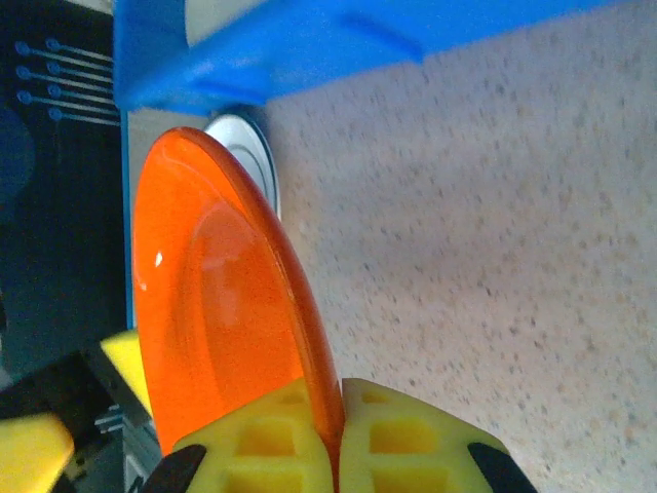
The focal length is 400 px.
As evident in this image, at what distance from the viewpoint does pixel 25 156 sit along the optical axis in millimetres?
617

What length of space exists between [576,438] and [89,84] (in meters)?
0.803

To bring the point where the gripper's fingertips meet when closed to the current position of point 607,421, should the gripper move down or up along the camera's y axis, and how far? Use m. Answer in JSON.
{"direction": "down", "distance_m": 0.034}

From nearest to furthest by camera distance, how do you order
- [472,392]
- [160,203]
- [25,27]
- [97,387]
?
1. [160,203]
2. [472,392]
3. [97,387]
4. [25,27]

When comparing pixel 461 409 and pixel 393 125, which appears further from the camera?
pixel 393 125

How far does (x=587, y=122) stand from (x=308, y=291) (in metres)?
0.152

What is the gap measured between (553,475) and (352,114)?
22.3 cm

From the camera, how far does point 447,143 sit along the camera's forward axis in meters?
0.210

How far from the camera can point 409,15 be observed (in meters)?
0.158

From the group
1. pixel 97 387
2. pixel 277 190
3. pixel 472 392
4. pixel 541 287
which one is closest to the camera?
pixel 541 287

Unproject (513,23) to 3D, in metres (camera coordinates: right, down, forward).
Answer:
(0.079, -0.098, 0.171)

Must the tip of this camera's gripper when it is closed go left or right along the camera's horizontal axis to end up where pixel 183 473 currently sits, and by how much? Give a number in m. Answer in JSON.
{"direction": "left", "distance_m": 0.022}

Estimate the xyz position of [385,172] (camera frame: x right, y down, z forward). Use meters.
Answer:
(0.033, -0.047, 0.243)

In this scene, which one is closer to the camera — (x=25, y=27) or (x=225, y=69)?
(x=225, y=69)

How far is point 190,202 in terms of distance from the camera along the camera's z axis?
147mm

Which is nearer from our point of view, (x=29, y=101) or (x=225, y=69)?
(x=225, y=69)

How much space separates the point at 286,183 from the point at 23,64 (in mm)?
579

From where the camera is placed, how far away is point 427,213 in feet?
0.725

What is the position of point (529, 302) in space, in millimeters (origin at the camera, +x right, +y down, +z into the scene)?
(90, 23, 181)

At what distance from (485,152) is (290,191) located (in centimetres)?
16.1

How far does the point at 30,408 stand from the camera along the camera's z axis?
0.210 m

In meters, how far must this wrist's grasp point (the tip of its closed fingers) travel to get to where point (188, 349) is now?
0.104

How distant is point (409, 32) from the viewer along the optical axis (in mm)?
177

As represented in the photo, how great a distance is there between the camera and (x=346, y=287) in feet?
0.890

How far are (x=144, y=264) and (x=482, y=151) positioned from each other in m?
0.166

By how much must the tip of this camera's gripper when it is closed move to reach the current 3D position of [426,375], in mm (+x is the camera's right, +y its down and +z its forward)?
(53, 35, 131)

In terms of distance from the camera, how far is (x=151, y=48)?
339 millimetres
